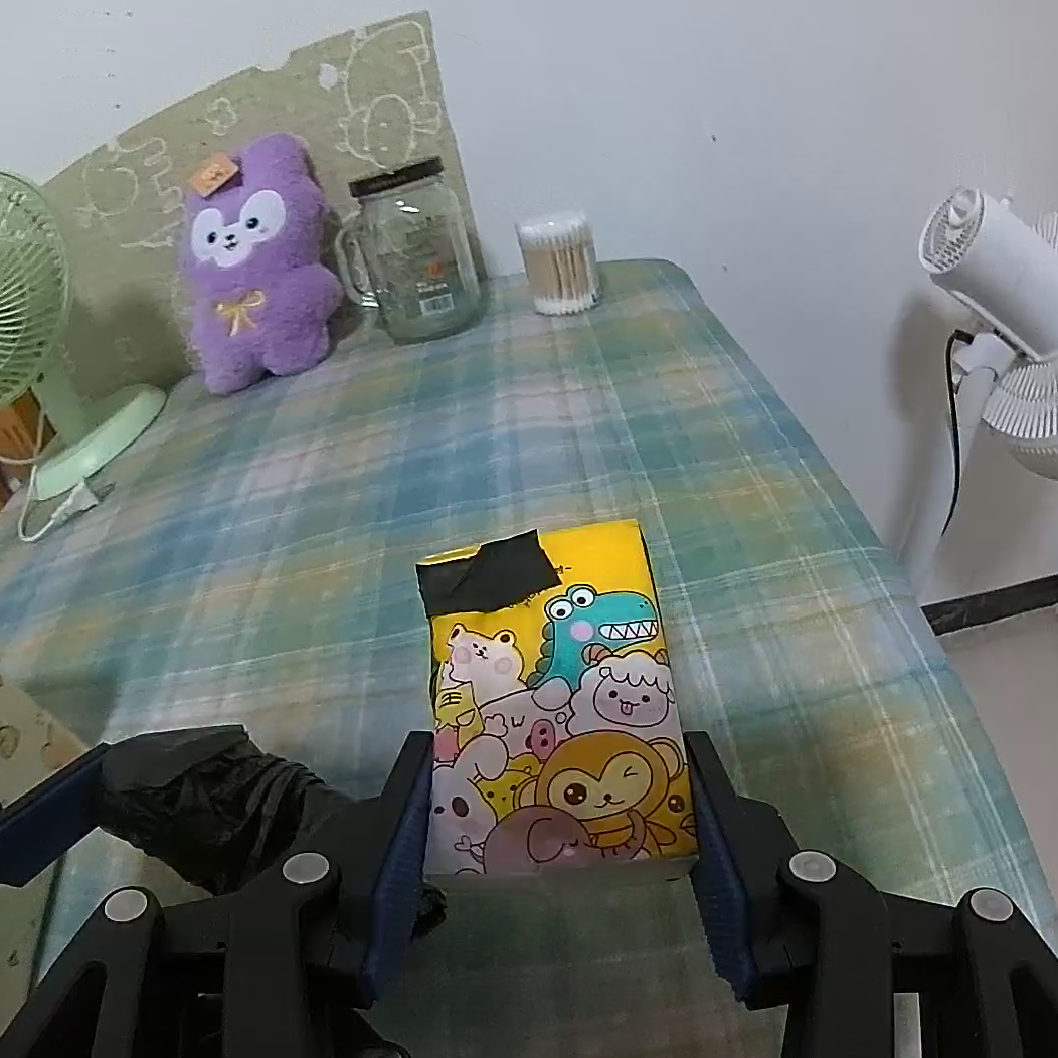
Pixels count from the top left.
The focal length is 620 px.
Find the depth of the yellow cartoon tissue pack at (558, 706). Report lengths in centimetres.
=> 11.1 cm
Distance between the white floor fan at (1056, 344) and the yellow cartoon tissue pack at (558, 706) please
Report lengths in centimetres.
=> 56.0 cm
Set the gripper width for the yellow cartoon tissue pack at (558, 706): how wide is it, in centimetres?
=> 4.6 cm
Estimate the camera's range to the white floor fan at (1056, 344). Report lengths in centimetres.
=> 37.4 cm
